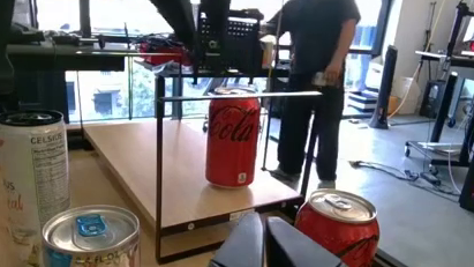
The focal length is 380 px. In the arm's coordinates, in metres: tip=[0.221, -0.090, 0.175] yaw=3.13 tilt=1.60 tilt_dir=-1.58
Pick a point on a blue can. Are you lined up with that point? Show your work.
Blue can: pixel (89, 234)
Going straight down, the gripper lands: below the picture
Gap right in the picture ≈ -0.088 m
Gap up in the picture ≈ 0.085 m
Picture right, in the arm's axes = (cos(yaw), sin(yaw)) = (cos(3.13), sin(3.13)) = (-1.000, 0.012)
Picture up, in the arm's axes = (-sin(yaw), cos(yaw)) = (-0.012, -1.000)
Move = gap right * picture right + gap up * picture up = -0.088 * (-1.000, 0.012) + 0.085 * (-0.012, -1.000) = (0.087, -0.086) m
Target = tip + move = (0.221, -0.090) + (0.087, -0.086) = (0.308, -0.176) m
Distance to move = sqrt(0.087^2 + (-0.086)^2) = 0.122 m
Lined up (within 0.02 m)? 0.122 >= 0.02, so no
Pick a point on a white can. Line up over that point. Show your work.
White can: pixel (30, 130)
Going straight down, the gripper lands: below the picture
Gap right in the picture ≈ -0.181 m
Gap up in the picture ≈ 0.207 m
Picture right, in the arm's axes = (cos(yaw), sin(yaw)) = (cos(3.13), sin(3.13)) = (-1.000, 0.012)
Picture up, in the arm's axes = (-sin(yaw), cos(yaw)) = (-0.012, -1.000)
Move = gap right * picture right + gap up * picture up = -0.181 * (-1.000, 0.012) + 0.207 * (-0.012, -1.000) = (0.179, -0.209) m
Target = tip + move = (0.221, -0.090) + (0.179, -0.209) = (0.400, -0.299) m
Distance to move = sqrt(0.179^2 + (-0.209)^2) = 0.275 m
Lined up to begin with (within 0.02 m)? 0.275 >= 0.02, so no
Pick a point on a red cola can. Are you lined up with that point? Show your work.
Red cola can: pixel (233, 131)
Going straight down, the gripper lands: below the picture
Gap right in the picture ≈ -0.010 m
Gap up in the picture ≈ 0.354 m
Picture right, in the arm's axes = (cos(yaw), sin(yaw)) = (cos(3.13), sin(3.13)) = (-1.000, 0.012)
Picture up, in the arm's axes = (-sin(yaw), cos(yaw)) = (-0.012, -1.000)
Move = gap right * picture right + gap up * picture up = -0.010 * (-1.000, 0.012) + 0.354 * (-0.012, -1.000) = (0.006, -0.354) m
Target = tip + move = (0.221, -0.090) + (0.006, -0.354) = (0.227, -0.444) m
Distance to move = sqrt(0.006^2 + (-0.354)^2) = 0.354 m
Lined up (within 0.02 m)? 0.354 >= 0.02, so no
